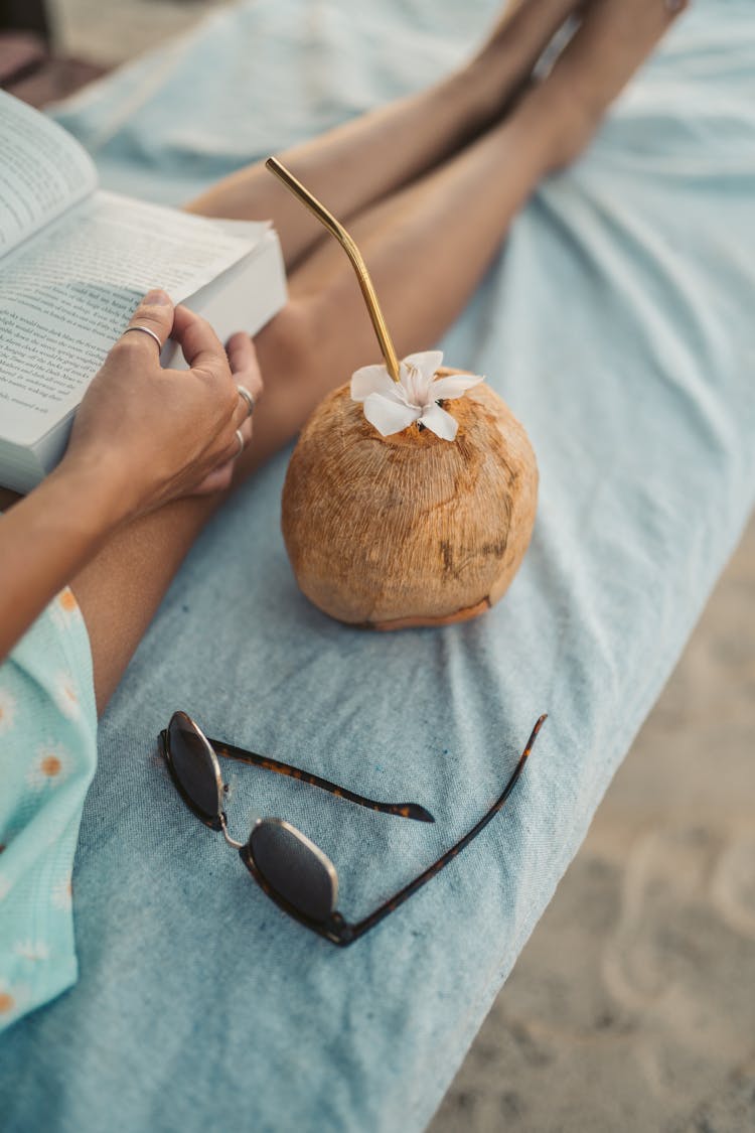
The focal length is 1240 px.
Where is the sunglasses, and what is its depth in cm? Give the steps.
Position in the image: (282, 841)
Edge pixels: (173, 783), (428, 878)
Span in pixels = sqrt((428 - 173)^2 + (878 - 783)^2) = 272 px
Physical span ≈ 13.1 cm
Distance = focal length * physical span / span in pixels = 1240 * 13.1 / 272 = 59.7 cm
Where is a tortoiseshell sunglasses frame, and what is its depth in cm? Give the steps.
Position in the image: (415, 812)
Edge pixels: (187, 805), (462, 849)
Span in pixels = sqrt((462 - 187)^2 + (849 - 805)^2) = 278 px
Physical span ≈ 13.6 cm
Distance = focal length * physical span / span in pixels = 1240 * 13.6 / 278 = 60.7 cm
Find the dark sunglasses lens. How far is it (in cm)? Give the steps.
Position in the image: (192, 763)
Edge pixels: (175, 713), (211, 817)
Span in pixels = sqrt((211 - 175)^2 + (817 - 713)^2) = 110 px
Physical span ≈ 5.6 cm
Distance = focal length * physical span / span in pixels = 1240 * 5.6 / 110 = 63.1 cm
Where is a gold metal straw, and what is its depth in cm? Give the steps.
Position in the image: (351, 255)
Edge pixels: (274, 157), (397, 380)
Span in pixels = sqrt((397 - 274)^2 + (380 - 157)^2) = 255 px
Physical span ≈ 12.4 cm
Distance = focal length * physical span / span in pixels = 1240 * 12.4 / 255 = 60.3 cm
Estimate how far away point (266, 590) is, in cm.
76.0
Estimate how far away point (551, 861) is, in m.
0.639
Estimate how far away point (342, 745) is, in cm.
67.5
